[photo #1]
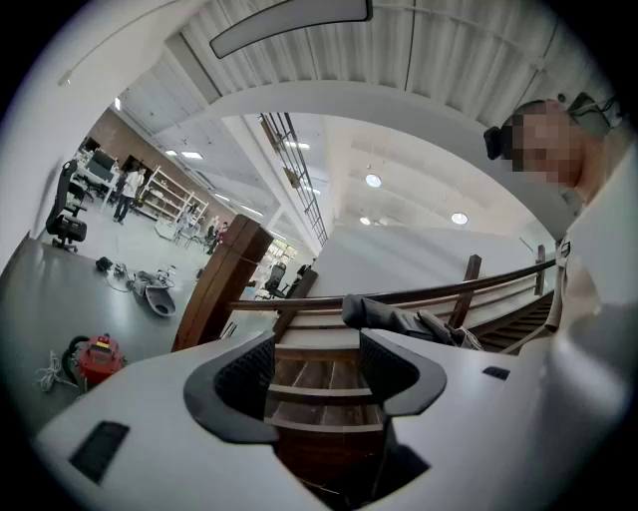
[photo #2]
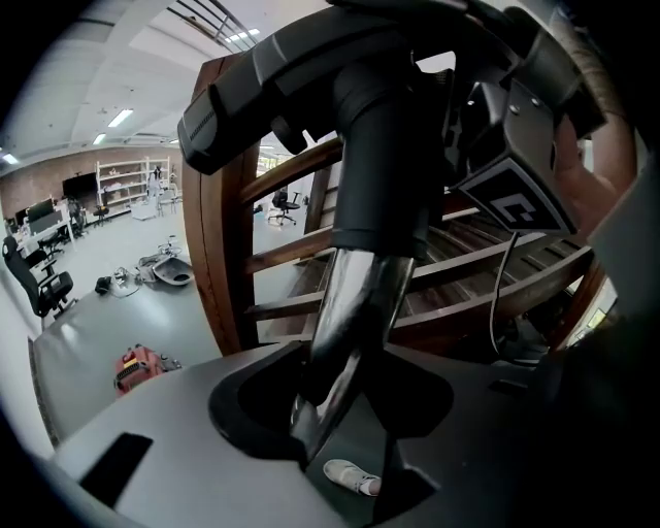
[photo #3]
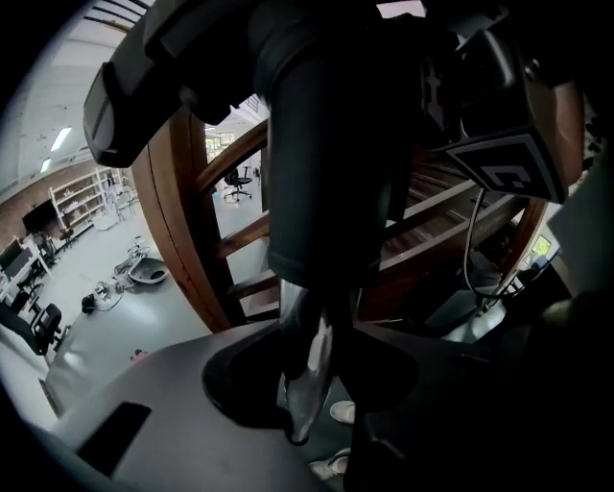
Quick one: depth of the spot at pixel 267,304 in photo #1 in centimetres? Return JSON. {"estimate_cm": 56}
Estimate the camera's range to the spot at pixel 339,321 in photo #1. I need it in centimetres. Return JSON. {"estimate_cm": 180}
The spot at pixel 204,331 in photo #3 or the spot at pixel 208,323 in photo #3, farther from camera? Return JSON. {"estimate": "spot at pixel 204,331 in photo #3"}
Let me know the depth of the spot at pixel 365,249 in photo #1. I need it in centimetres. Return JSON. {"estimate_cm": 203}
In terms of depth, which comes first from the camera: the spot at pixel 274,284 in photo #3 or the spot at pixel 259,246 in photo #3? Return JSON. {"estimate": "spot at pixel 274,284 in photo #3"}
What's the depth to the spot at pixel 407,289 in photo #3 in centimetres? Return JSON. {"estimate_cm": 72}
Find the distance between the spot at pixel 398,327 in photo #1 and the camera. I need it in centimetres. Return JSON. {"estimate_cm": 25}
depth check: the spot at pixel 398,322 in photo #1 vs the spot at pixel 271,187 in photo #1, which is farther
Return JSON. {"estimate": "spot at pixel 271,187 in photo #1"}
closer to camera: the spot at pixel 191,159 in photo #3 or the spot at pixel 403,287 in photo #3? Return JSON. {"estimate": "spot at pixel 191,159 in photo #3"}
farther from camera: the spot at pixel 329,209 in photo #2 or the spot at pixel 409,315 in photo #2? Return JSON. {"estimate": "spot at pixel 329,209 in photo #2"}
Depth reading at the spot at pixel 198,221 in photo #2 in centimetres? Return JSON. {"estimate_cm": 34}
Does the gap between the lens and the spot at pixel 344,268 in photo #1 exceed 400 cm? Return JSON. {"estimate": false}
